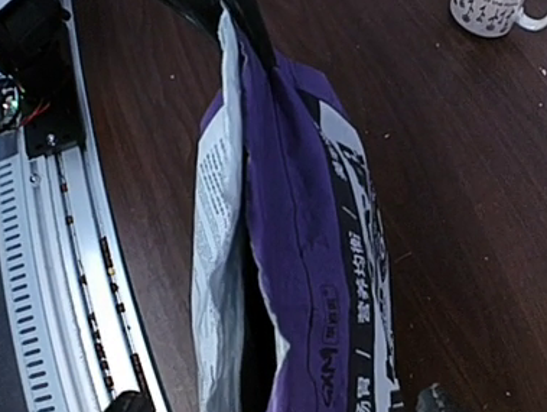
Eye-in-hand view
For this image, determine the depth of the spot at pixel (461, 363). Give it in cm.
39.8 centimeters.
For this image, determine the depth of the spot at pixel (417, 343). Give it in cm.
40.8 centimeters.
For this image, determine the depth of the spot at pixel (2, 59). Give it in cm.
42.3 centimeters.
For this image, determine the depth of the spot at pixel (181, 398). Give it in cm.
39.5 centimeters.
For this image, determine the depth of the spot at pixel (231, 353). Give it in cm.
11.0 centimeters.
For this image, determine the depth of the spot at pixel (523, 401). Give it in cm.
38.0 centimeters.
How far is the spot at pixel (318, 324) from where the picture was taken? Give it in cm.
13.6 centimeters.
